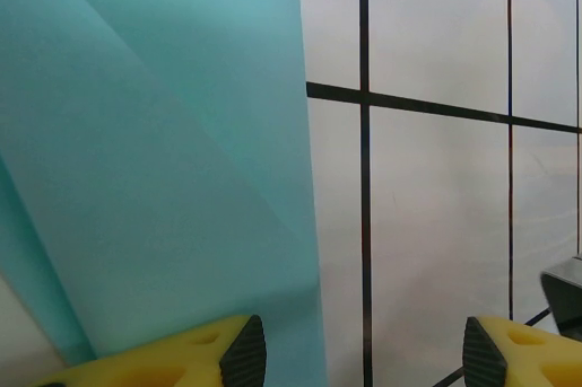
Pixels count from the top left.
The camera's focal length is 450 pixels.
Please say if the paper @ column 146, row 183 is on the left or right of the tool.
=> left
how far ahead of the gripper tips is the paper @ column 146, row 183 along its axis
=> around 6 mm
